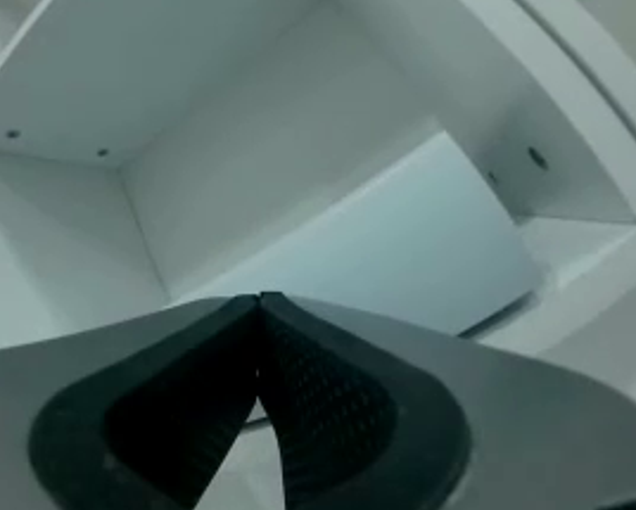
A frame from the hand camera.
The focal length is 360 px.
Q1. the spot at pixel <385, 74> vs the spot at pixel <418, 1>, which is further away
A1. the spot at pixel <385, 74>

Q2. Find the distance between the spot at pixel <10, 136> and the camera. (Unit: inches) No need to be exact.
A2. approximately 11 inches

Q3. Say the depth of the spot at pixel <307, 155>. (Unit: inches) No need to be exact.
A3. approximately 14 inches

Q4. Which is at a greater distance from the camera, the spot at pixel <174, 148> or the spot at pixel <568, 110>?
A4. the spot at pixel <174, 148>

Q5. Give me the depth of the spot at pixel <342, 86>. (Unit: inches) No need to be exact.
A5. approximately 13 inches

